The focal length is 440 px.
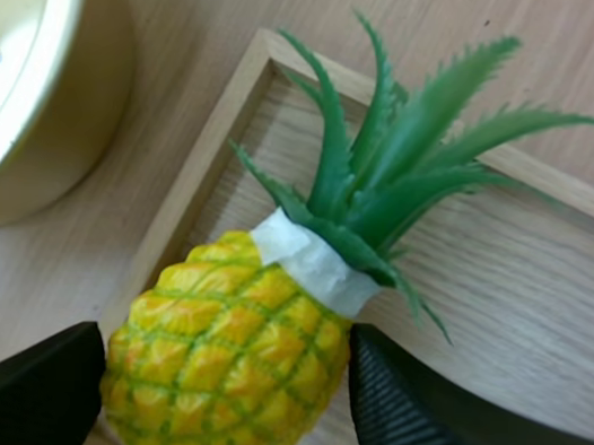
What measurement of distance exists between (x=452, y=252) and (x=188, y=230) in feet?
0.289

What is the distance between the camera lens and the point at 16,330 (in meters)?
0.167

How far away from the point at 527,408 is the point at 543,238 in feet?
0.173

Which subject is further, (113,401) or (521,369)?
(521,369)

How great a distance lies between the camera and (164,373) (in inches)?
3.62

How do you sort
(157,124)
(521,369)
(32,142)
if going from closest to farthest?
(32,142) < (521,369) < (157,124)

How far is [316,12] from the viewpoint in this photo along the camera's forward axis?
0.160 m

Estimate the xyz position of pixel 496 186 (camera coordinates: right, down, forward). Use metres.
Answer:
(0.063, -0.011, 0.141)

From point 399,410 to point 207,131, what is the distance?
99 mm

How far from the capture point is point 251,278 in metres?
0.100

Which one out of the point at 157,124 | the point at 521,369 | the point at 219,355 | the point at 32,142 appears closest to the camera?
the point at 219,355

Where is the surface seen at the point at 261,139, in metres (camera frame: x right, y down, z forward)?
(-0.012, -0.029, 0.152)

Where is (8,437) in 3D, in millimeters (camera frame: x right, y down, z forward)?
(-51, 38, 74)

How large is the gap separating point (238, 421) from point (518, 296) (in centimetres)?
9.7

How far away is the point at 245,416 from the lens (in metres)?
0.091

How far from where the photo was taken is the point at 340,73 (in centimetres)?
13.6

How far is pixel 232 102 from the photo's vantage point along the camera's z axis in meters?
0.140

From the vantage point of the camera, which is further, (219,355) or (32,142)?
(32,142)

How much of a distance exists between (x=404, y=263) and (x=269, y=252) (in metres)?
0.059

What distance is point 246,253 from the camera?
0.104m

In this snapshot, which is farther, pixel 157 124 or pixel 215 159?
pixel 157 124

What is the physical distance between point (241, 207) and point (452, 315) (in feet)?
0.256

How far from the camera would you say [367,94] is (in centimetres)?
13.5
